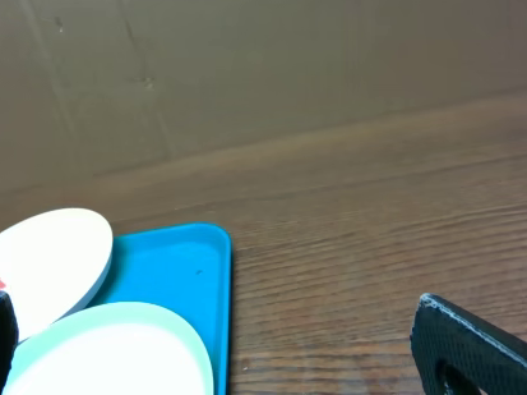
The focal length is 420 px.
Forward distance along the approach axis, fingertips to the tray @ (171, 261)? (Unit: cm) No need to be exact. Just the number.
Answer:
27
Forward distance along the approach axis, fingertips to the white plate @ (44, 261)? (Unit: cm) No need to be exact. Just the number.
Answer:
30
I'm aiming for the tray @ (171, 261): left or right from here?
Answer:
left
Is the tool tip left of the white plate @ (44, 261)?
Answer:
no
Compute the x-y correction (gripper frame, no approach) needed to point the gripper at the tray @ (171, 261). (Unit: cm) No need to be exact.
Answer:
left 4 / down 19
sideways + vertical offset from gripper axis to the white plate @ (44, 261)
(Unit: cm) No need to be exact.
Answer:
left 19 / down 22
